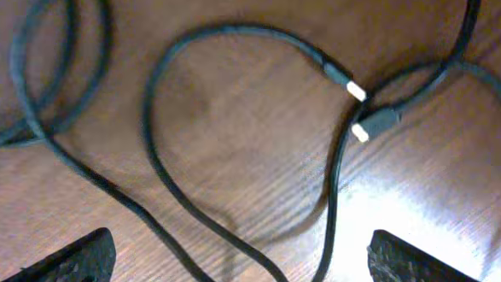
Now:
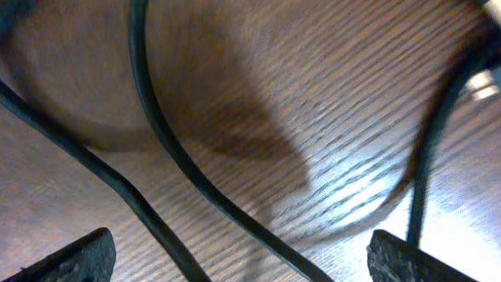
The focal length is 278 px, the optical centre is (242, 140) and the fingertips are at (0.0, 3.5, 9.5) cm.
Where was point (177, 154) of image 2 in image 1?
[173, 189]
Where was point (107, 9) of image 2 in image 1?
[127, 105]
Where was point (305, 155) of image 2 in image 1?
[255, 183]
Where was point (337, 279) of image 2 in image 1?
[286, 270]
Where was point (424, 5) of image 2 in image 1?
[317, 88]
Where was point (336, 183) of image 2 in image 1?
[279, 200]
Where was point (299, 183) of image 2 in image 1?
[253, 202]
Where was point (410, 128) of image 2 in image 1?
[322, 161]
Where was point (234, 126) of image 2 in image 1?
[209, 168]
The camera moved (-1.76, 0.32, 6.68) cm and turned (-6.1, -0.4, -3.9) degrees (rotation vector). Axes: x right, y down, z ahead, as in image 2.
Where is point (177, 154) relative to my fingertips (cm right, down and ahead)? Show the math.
In image 1: (173, 189)
Lens distortion: small
With the camera's turn undone = (173, 189) rotated by (6.1, 0.4, 3.9) degrees = (174, 154)
Shift in x = 174 - 177 = -3 px, too small to triangulate
Estimated depth ≈ 11.1 cm
Right of the camera = (x - centre x) · depth / focal length = (177 - 242) · 11.1 / 278 = -2.6 cm
Down from the camera = (y - centre y) · depth / focal length = (154 - 140) · 11.1 / 278 = 0.6 cm
From the fingertips = (right, down, depth) - fingertips = (-2.6, 0.6, 11.1) - (0.0, 3.5, 9.5) = (-2.6, -2.9, 1.6) cm
Between the fingers? no
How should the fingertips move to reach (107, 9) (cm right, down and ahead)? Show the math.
In image 1: (127, 105)
Lens distortion: small
With the camera's turn undone = (127, 105) rotated by (6.1, 0.4, 3.9) degrees = (131, 67)
Shift in y = 67 - 9 = 58 px
Pixels from centre = 67 - 140 = -73 px
Depth = (focal length · move down - pixels from centre · move ahead) / shift = (278 · 0.32 - (-73) · 6.68) / 58 = (88.96 - (-487.64)) / 58 = 576.6 / 58 = 9.9 cm
Right of the camera = (x - centre x) · depth / focal length = (107 - 242) · 9.9 / 278 = -4.8 cm
Down from the camera = (y - centre y) · depth / focal length = (9 - 140) · 9.9 / 278 = -4.7 cm
From the fingertips = (right, down, depth) - fingertips = (-4.8, -4.7, 9.9) - (0.0, 3.5, 9.5) = (-4.8, -8.2, 0.4) cm
Between the fingers? no
